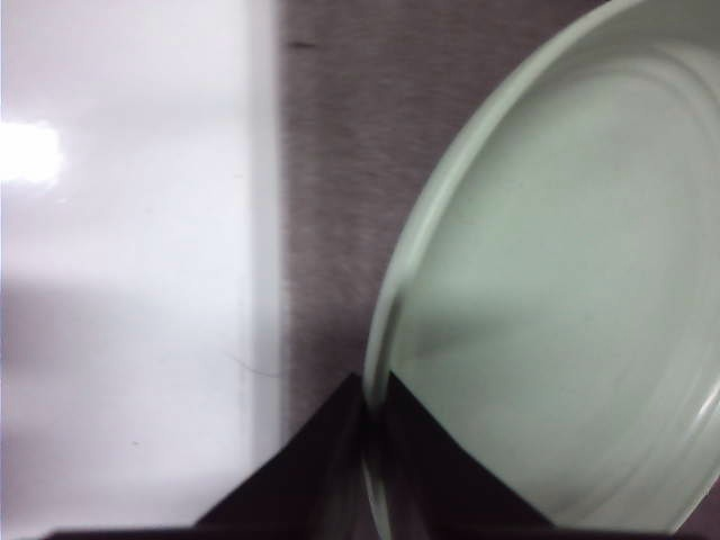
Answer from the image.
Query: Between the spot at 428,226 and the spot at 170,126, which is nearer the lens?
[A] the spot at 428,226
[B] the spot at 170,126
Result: A
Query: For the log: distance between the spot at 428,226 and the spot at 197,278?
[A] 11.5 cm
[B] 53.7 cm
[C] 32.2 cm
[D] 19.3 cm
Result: A
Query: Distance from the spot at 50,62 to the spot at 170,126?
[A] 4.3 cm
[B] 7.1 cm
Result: A
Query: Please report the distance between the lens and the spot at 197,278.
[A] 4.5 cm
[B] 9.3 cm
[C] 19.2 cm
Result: C
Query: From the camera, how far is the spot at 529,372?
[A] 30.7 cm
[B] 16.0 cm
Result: B
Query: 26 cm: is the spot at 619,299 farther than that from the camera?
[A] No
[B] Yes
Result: A
